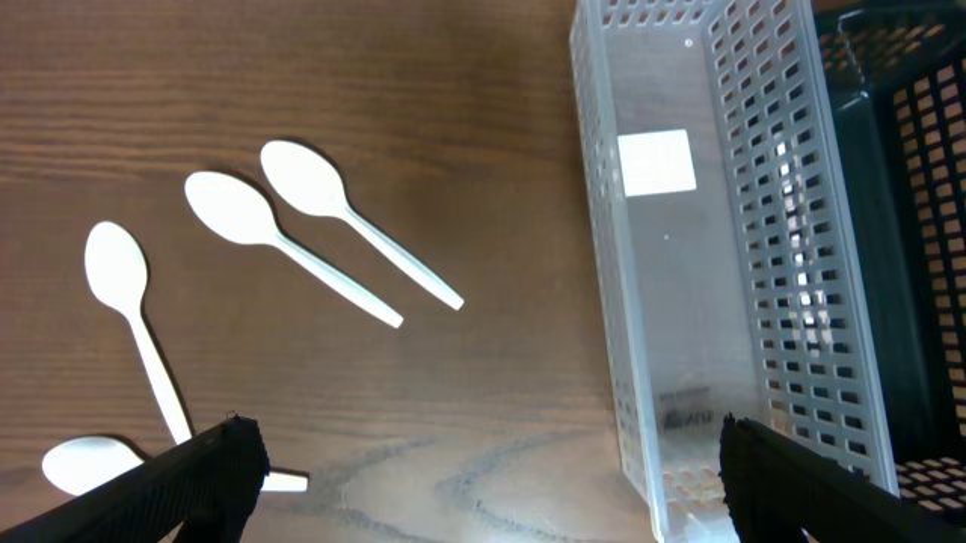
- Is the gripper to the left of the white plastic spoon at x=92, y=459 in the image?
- no
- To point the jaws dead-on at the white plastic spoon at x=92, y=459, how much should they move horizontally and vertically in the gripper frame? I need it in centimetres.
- 25.3 cm left; 17.3 cm down
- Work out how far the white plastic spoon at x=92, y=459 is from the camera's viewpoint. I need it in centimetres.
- approx. 31.2 cm
